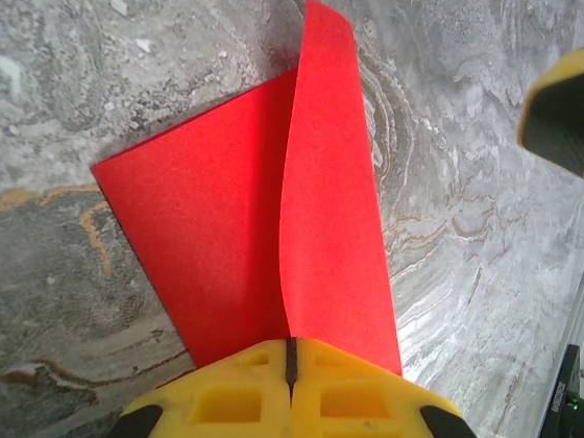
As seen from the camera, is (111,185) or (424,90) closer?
(111,185)

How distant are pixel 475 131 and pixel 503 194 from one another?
61 mm

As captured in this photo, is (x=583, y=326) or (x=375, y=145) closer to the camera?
(x=375, y=145)

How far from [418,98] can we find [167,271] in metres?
0.116

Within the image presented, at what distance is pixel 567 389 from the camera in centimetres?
43.0

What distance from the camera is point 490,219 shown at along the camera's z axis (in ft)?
0.741

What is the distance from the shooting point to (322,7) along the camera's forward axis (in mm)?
100

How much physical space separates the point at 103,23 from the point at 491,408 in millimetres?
281

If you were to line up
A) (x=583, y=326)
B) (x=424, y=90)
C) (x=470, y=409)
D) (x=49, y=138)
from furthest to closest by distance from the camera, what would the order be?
(x=583, y=326) > (x=470, y=409) > (x=424, y=90) > (x=49, y=138)

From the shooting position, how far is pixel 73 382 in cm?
6.5

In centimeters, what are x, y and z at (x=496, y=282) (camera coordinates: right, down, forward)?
(12.0, 3.7, 24.2)

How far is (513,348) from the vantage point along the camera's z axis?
0.930 feet

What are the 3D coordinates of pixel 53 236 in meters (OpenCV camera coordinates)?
(-0.036, 0.003, 0.061)

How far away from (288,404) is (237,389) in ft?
0.036

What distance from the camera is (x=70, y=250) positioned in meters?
0.063

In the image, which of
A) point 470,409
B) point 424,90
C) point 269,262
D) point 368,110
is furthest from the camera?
point 470,409

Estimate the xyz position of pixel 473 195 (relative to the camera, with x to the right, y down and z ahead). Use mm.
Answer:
(90, -12, 203)

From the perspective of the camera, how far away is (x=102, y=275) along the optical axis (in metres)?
0.067

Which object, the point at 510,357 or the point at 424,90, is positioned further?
the point at 510,357

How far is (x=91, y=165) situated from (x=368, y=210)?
0.252 ft

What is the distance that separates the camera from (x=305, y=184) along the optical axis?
9.9 cm

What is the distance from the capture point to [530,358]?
32.7 cm

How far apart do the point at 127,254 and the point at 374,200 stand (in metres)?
0.074
